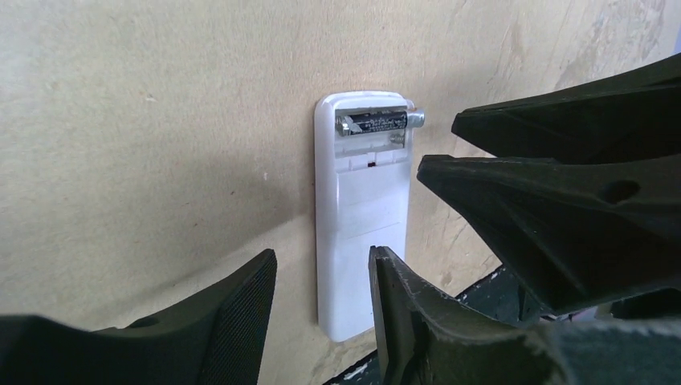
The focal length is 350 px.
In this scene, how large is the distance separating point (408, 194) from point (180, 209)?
113 millimetres

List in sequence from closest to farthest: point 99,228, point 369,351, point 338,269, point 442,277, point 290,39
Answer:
1. point 99,228
2. point 290,39
3. point 338,269
4. point 369,351
5. point 442,277

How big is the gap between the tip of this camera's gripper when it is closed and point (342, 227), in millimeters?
22

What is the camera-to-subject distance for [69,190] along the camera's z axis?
114 mm

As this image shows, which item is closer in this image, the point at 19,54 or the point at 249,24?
the point at 19,54

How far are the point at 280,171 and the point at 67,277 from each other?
8.8 centimetres

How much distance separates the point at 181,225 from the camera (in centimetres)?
13.9

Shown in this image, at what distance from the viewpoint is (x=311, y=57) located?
5.99 inches

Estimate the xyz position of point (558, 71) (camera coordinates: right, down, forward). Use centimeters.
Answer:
(17.8, -10.4, 28.6)

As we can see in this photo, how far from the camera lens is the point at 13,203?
107 millimetres

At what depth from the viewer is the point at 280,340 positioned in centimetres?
18.7

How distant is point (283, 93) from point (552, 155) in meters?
0.121

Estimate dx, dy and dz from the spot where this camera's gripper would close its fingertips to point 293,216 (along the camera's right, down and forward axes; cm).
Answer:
(-1.8, -1.4, 2.2)

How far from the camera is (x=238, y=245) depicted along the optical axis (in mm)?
157

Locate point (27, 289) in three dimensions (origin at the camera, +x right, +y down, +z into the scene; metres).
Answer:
(-0.107, 0.032, 0.115)

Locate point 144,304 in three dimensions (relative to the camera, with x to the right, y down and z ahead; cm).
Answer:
(-8.2, 4.4, 13.9)

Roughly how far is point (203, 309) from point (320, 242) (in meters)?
0.096

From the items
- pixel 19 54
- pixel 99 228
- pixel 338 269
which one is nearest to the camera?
pixel 19 54

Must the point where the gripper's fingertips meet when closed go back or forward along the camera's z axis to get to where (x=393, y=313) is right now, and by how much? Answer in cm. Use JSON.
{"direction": "back", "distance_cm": 4.9}

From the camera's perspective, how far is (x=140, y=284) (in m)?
0.136

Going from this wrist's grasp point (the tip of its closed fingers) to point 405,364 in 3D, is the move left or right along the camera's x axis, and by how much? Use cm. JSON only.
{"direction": "right", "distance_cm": 2.2}

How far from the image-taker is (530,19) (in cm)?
24.2

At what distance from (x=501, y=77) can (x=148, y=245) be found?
0.779 feet

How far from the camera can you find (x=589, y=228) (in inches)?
4.48

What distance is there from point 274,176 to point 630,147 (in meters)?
0.144

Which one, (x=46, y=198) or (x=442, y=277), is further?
(x=442, y=277)

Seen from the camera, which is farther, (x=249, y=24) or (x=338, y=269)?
(x=338, y=269)
